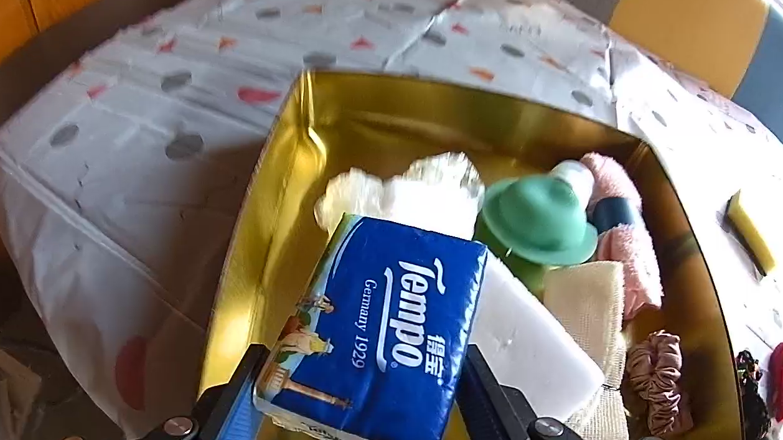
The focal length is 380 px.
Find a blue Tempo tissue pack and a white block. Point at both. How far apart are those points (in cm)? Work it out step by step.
Blue Tempo tissue pack: at (382, 331), depth ≈ 10.2 cm
White block: at (533, 343), depth ≈ 14.3 cm
Gap across the image ≈ 6.7 cm
Depth gap = 14.3 − 10.2 = 4.1 cm
Straight-line distance = √(gap across the image² + depth gap²) = √(6.7² + 4.1²) = 7.9 cm
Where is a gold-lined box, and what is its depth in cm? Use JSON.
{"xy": [271, 200], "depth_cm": 20.4}
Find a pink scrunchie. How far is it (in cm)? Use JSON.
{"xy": [658, 374], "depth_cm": 15.6}
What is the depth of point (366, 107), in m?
0.257
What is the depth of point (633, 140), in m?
0.238
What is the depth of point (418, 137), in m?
0.270
